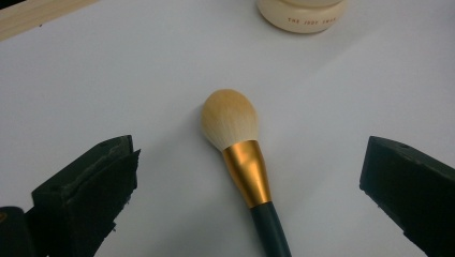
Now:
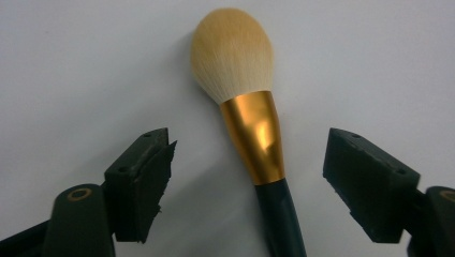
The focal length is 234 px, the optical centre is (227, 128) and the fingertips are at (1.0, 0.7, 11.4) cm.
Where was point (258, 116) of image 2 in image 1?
[249, 156]
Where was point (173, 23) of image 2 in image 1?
[187, 99]
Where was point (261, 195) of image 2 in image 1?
[254, 215]
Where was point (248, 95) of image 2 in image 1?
[241, 143]
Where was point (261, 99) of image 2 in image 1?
[250, 145]
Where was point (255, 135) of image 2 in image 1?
[248, 170]
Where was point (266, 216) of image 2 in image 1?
[260, 232]
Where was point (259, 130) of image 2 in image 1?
[250, 166]
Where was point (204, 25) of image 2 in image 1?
[210, 100]
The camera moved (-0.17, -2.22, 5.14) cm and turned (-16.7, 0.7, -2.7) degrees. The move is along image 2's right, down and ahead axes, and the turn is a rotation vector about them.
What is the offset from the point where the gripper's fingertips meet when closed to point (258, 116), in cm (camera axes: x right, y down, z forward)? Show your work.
In image 1: (249, 156)
Lens distortion: small
Without the rotation = (249, 156) rotated by (16.7, -0.7, 2.7) degrees = (247, 88)
Shift in y = 88 - 116 = -28 px
Pixels from centre = 88 - 128 = -40 px
Depth = (focal length * move down - pixels from centre * move ahead) / shift = (234 * (-2.22) - (-40) * 5.14) / (-28) = (-519.48 - (-205.6)) / (-28) = -313.88 / (-28) = 11.2 cm
Right of the camera = (x - centre x) * depth / focal length = (258 - 227) * 11.2 / 234 = 1.5 cm
Down from the camera = (y - centre y) * depth / focal length = (116 - 128) * 11.2 / 234 = -0.6 cm
Offset = (right, down, depth) - fingertips = (1.5, -0.6, 11.2) - (1.0, 0.7, 11.4) = (0.5, -1.3, -0.2) cm
Between the fingers? maybe
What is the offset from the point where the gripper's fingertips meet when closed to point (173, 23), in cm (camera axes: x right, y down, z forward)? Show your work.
In image 1: (187, 99)
Lens distortion: small, but there's too little parallax to triangulate reliably
Depth ≈ 15.2 cm
Right of the camera = (x - centre x) * depth / focal length = (173 - 227) * 15.2 / 234 = -3.5 cm
Down from the camera = (y - centre y) * depth / focal length = (23 - 128) * 15.2 / 234 = -6.8 cm
Offset = (right, down, depth) - fingertips = (-3.5, -6.8, 15.2) - (1.0, 0.7, 11.4) = (-4.5, -7.5, 3.8) cm
Between the fingers? no
